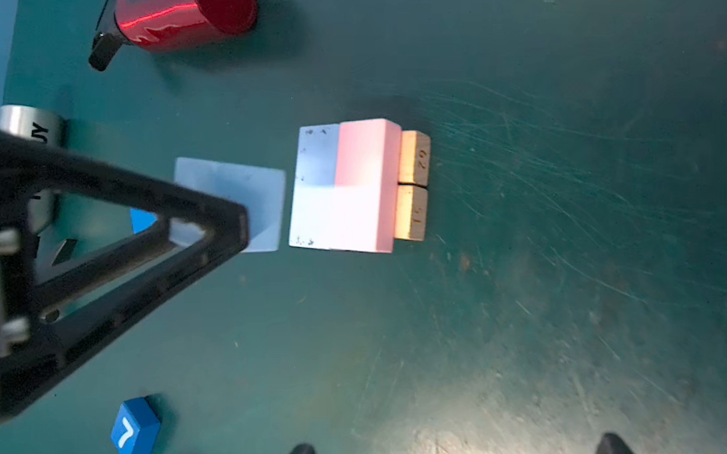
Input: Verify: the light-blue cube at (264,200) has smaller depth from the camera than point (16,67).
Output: yes
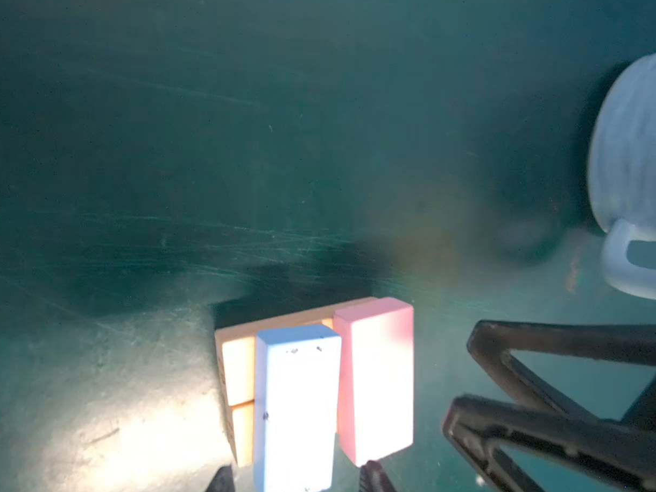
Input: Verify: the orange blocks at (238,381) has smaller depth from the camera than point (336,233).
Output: yes
